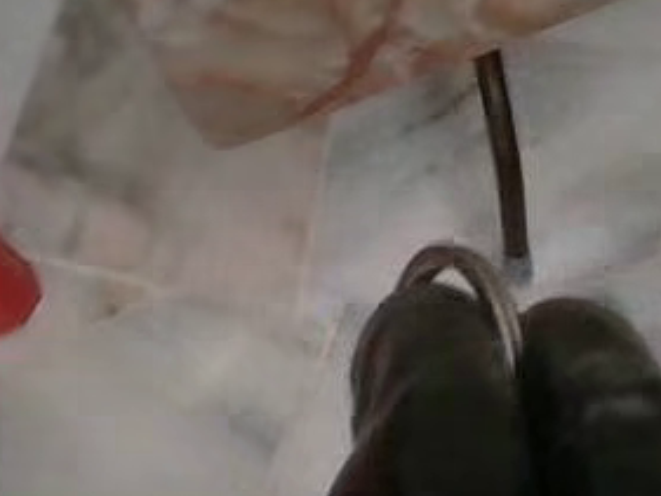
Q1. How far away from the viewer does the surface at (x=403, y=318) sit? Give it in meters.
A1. Roughly 0.088 meters from the viewpoint.

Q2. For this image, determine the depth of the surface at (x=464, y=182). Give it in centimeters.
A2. The camera is 87.0 centimeters from the surface at (x=464, y=182).

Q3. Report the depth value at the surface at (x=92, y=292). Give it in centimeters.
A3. Estimated at 89.3 centimeters.

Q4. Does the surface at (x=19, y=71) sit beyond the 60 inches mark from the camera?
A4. nope

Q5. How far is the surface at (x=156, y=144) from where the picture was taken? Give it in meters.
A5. It's 0.953 meters away.

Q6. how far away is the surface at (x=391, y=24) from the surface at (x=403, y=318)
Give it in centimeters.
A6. The distance is about 51.0 centimeters.

